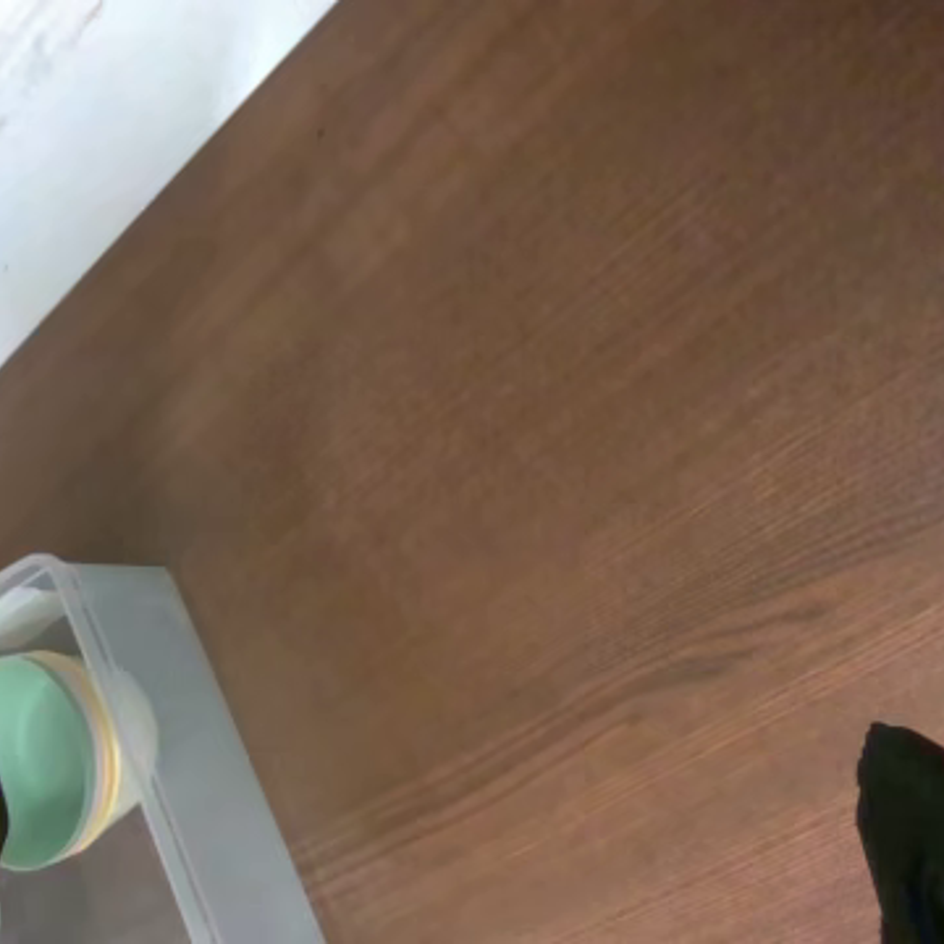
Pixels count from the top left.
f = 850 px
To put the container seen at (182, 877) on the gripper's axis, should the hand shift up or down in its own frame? Down.
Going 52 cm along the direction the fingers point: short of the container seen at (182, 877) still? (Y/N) N.
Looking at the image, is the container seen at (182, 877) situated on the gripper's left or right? Left.
